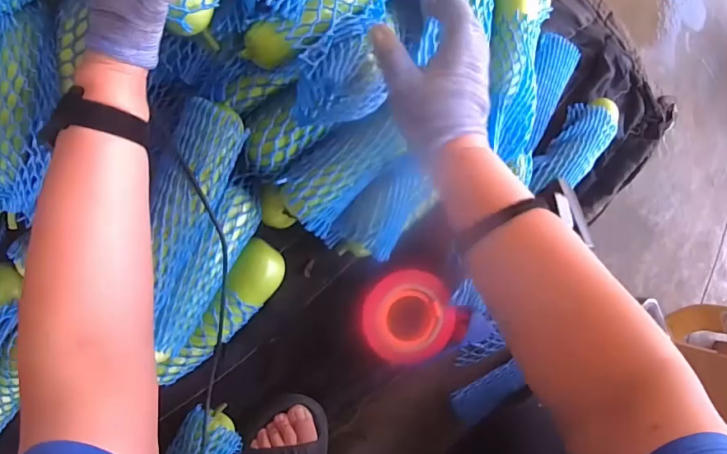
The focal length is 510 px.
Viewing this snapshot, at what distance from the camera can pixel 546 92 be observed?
0.70m

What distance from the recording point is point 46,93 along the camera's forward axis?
39.0cm

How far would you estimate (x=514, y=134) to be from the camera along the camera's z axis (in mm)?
594

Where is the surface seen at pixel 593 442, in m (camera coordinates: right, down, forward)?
(0.145, 0.146, 0.284)

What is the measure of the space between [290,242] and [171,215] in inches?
7.64

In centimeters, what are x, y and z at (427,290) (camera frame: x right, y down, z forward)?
(7.9, 8.0, 62.2)

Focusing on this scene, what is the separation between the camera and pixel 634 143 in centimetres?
77.0

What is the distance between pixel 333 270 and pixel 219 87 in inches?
10.86

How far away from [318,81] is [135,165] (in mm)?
173

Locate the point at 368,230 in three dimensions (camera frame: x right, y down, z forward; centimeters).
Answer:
(0.5, 0.4, 56.8)

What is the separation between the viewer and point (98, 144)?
321mm

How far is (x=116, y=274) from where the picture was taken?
1.073 feet

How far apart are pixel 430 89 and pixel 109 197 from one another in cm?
25.1

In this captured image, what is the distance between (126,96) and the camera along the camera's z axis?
33.9 centimetres

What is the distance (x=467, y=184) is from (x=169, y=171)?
10.73 inches

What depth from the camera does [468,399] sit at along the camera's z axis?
2.165 ft

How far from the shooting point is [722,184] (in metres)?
0.88
